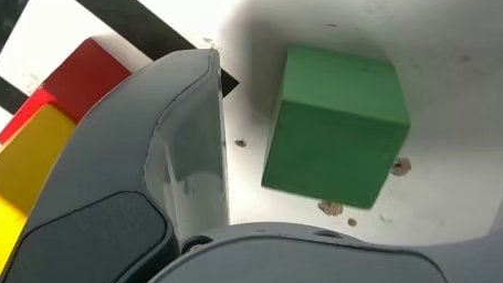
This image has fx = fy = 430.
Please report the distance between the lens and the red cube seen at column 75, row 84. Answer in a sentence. I'd say 163 millimetres.
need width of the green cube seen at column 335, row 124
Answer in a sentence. It measures about 41 millimetres.
